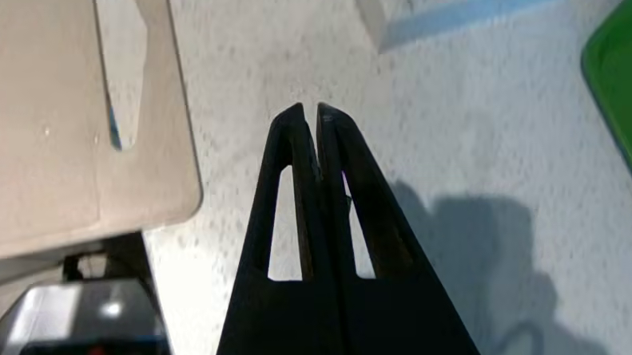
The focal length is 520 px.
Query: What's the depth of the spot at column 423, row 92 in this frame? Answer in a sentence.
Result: The distance from the camera to the spot at column 423, row 92 is 34.7cm.
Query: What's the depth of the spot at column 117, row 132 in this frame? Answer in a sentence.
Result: The distance from the camera to the spot at column 117, row 132 is 32.2cm.
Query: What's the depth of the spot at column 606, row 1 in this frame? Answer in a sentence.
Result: The distance from the camera to the spot at column 606, row 1 is 37.2cm.
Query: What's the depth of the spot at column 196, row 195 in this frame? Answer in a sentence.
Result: The distance from the camera to the spot at column 196, row 195 is 31.4cm.
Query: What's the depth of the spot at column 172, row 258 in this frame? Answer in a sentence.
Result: The distance from the camera to the spot at column 172, row 258 is 30.6cm.
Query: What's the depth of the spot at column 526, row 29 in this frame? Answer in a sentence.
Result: The distance from the camera to the spot at column 526, row 29 is 36.3cm.
